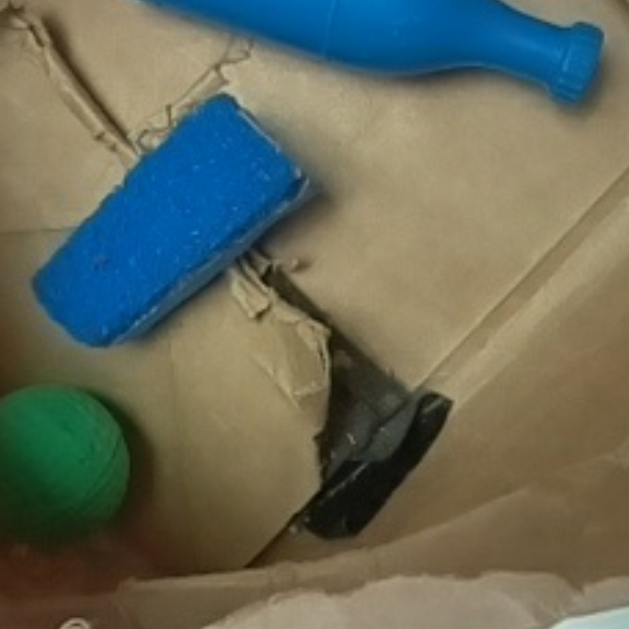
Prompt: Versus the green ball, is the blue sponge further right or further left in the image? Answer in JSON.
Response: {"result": "right"}

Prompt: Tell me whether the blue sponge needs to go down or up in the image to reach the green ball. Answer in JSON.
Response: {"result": "down"}

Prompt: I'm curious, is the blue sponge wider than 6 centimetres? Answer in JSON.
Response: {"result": false}

